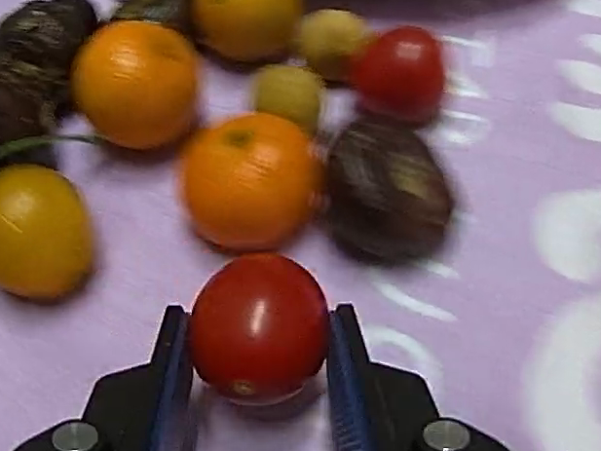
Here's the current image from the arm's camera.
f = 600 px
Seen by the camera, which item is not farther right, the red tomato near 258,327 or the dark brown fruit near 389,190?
the red tomato

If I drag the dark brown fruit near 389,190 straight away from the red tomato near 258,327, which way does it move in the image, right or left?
right

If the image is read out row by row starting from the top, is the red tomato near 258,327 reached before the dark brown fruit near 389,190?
no

